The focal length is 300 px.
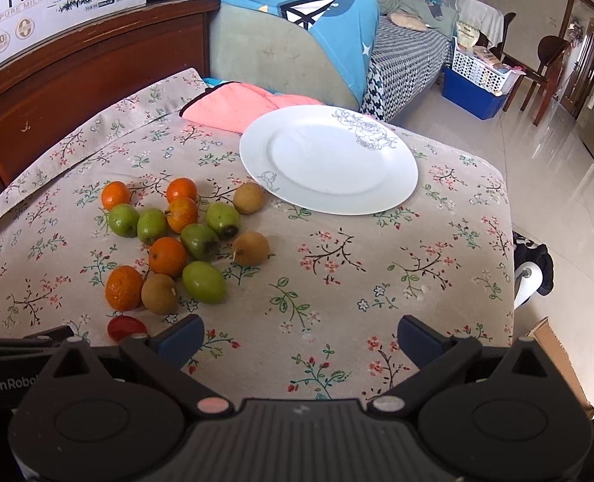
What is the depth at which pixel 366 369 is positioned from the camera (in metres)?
0.189

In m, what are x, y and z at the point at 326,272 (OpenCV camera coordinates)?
(0.023, 0.025, 0.235)

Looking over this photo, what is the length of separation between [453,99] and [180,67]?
162.0 cm

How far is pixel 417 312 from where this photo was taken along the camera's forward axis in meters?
0.220

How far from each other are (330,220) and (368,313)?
0.093m

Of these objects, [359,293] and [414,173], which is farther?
[414,173]

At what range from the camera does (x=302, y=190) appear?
28.4 cm

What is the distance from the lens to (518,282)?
1.541 feet

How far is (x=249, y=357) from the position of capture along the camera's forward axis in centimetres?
18.7

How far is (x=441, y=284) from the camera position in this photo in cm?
23.9

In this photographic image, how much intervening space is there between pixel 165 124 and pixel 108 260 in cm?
24.7

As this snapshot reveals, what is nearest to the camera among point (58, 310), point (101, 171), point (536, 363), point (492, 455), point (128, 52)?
point (492, 455)

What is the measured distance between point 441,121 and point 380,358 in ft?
4.697

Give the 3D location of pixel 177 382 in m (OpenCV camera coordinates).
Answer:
(-0.029, 0.034, 0.063)

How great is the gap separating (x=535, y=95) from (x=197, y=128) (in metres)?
2.852

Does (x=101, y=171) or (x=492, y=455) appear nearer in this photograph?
(x=492, y=455)

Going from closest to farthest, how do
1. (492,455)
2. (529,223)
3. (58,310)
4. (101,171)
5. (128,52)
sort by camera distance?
(492,455) < (58,310) < (101,171) < (128,52) < (529,223)

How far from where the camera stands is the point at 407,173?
31.4 cm

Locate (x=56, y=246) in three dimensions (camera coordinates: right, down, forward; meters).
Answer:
(-0.239, 0.004, 0.226)

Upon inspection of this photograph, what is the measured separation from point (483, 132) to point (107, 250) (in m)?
1.662

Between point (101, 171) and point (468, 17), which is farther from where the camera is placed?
point (468, 17)

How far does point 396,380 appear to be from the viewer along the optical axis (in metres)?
0.185

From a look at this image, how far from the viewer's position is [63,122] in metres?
0.298
